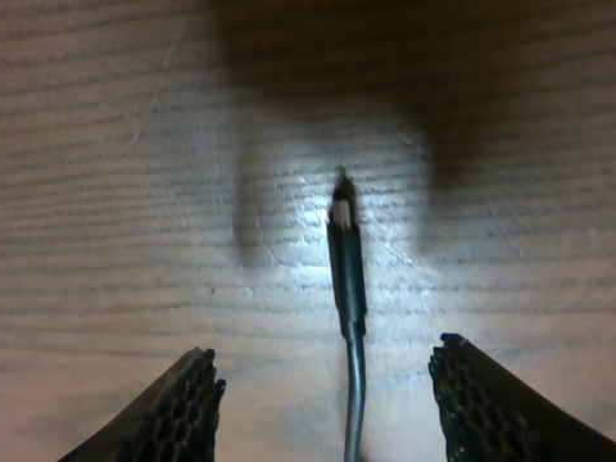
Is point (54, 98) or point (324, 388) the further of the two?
point (324, 388)

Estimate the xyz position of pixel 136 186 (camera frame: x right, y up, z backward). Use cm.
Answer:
(-4.4, 1.1, -10.6)

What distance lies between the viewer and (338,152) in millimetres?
96

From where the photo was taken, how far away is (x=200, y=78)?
9.1 centimetres

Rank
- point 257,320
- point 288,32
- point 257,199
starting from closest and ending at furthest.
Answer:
point 288,32 < point 257,199 < point 257,320

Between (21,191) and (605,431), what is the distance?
0.196 m

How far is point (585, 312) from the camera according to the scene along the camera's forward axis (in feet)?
0.375

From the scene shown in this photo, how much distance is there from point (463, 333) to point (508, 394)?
5.6 centimetres

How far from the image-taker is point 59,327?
0.137m

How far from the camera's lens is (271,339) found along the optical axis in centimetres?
13.1

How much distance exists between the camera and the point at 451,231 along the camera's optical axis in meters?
0.105

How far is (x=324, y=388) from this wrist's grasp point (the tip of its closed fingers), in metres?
0.050

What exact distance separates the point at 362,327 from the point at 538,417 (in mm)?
59

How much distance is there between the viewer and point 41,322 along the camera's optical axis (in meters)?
0.136

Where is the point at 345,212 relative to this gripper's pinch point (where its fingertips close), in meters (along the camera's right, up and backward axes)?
(0.009, 0.039, -0.007)

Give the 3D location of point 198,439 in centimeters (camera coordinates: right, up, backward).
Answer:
(-2.5, -4.7, -9.4)

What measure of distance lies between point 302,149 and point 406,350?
0.072 meters

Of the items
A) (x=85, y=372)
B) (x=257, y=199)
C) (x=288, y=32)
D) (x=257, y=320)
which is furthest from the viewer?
(x=85, y=372)

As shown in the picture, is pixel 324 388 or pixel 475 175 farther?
pixel 324 388

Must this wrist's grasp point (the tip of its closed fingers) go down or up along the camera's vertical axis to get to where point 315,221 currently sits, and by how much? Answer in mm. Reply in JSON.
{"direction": "up", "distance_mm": 37}

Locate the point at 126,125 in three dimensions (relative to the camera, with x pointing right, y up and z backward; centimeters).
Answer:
(-4.3, 2.5, -9.8)

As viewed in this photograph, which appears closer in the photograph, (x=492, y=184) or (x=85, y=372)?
(x=492, y=184)

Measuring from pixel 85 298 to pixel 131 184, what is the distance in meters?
0.047

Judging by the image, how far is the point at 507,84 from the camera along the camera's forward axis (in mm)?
86

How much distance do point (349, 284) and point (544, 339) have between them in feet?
0.204

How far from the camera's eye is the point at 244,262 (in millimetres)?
116

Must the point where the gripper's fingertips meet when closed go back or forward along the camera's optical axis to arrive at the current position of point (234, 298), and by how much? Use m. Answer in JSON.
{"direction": "forward", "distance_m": 0.028}
